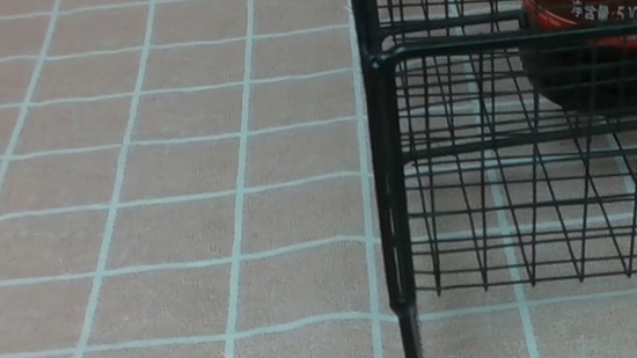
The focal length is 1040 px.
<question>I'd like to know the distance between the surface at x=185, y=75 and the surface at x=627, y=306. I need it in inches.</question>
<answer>9.5 inches</answer>
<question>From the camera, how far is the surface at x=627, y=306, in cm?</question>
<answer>33.7 centimetres</answer>
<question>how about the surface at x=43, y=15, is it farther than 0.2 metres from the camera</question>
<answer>yes</answer>
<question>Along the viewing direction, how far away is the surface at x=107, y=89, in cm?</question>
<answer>48.8 centimetres</answer>
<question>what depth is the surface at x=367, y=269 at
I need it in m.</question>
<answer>0.367 metres</answer>
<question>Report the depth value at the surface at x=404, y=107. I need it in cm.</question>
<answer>44.0 centimetres</answer>
